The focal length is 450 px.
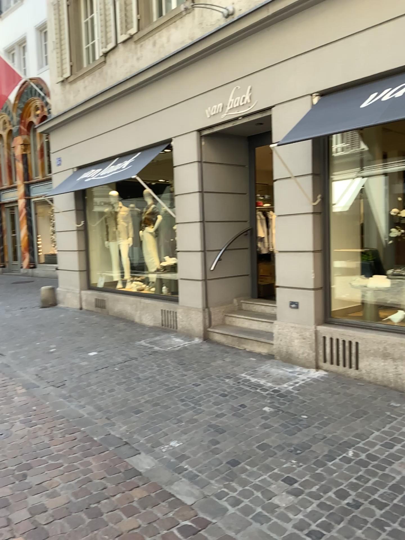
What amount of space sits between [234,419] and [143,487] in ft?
3.67

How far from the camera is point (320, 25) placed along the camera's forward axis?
4516 millimetres

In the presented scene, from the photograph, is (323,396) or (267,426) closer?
(267,426)

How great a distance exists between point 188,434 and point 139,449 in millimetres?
411

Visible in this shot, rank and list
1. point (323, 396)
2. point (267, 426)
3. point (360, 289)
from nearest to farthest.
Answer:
point (267, 426) < point (323, 396) < point (360, 289)

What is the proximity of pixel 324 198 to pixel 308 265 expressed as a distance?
75 cm

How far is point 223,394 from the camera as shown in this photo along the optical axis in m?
4.27

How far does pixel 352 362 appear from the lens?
14.9 ft

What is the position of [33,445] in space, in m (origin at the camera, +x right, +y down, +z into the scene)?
(-1.26, 1.31, 3.35)

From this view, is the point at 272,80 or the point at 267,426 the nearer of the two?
the point at 267,426

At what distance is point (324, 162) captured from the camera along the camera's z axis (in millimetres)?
4824

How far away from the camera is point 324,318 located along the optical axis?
16.0 feet

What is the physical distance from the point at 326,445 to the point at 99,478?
5.22ft

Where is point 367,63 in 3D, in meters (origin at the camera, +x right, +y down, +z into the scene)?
(1.51, -1.89, 4.16)

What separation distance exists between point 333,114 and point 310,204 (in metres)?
0.97

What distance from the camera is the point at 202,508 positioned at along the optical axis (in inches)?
102

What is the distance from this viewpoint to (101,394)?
4398 millimetres

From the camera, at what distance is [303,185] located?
4785 mm

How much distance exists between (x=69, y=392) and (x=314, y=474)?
2586 millimetres

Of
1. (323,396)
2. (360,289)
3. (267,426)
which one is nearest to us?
(267,426)

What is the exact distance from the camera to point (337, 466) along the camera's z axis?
2.95 m

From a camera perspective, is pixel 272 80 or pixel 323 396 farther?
pixel 272 80

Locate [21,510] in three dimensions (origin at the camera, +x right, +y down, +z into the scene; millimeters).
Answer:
(-1034, 1373, 2561)
